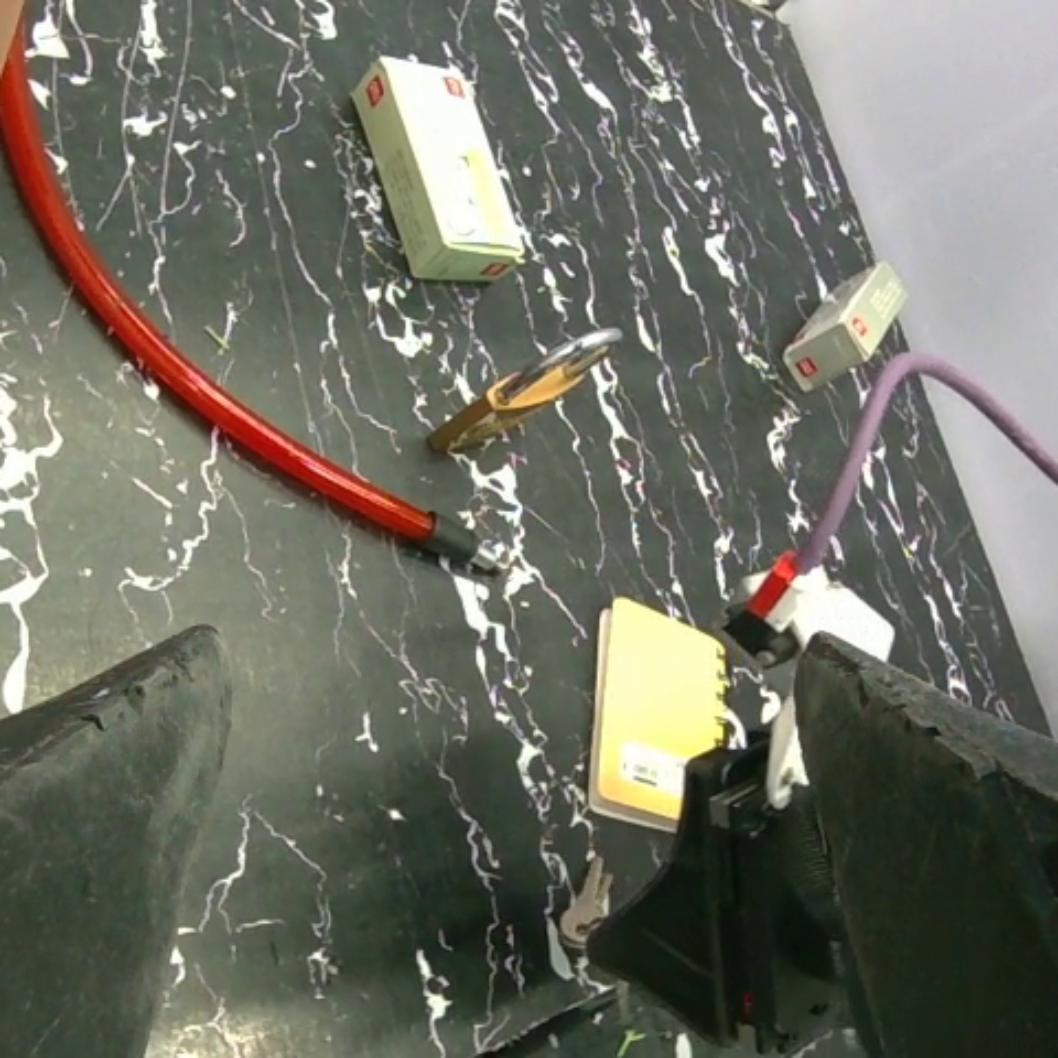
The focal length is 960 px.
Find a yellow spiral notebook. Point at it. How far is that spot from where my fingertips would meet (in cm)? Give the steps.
Where the fingertips would meet: pixel (509, 651), depth ≈ 14.9 cm
Yellow spiral notebook: pixel (662, 677), depth ≈ 49.0 cm
Ahead = object depth - fingertip depth = 49.0 - 14.9 = 34.1 cm
Right of the fingertips ≈ 7.3 cm
Down from the fingertips ≈ 5.4 cm
Distance = √(ahead² + right² + down²) = √(34.1² + 7.3² + 5.4²) = 35.3 cm
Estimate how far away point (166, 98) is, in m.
0.43
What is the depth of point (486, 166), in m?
0.50
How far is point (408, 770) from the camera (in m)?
0.40
